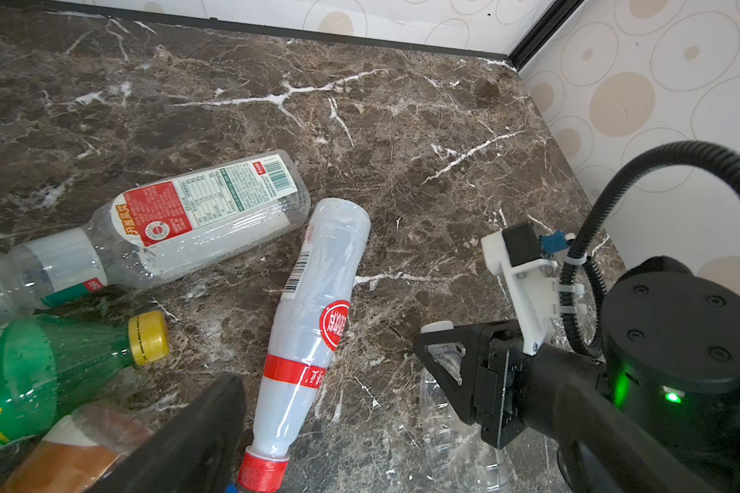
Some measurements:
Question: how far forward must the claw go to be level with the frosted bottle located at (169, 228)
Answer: Looks like 12.4 centimeters.

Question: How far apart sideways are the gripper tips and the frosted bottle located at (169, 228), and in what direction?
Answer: 15.4 centimeters left to line up with the frosted bottle located at (169, 228).

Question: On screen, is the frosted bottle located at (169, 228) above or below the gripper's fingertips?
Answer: The frosted bottle located at (169, 228) appears above the gripper's fingertips in the image.

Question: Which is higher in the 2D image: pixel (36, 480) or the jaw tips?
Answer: The jaw tips are higher in the 2D image.

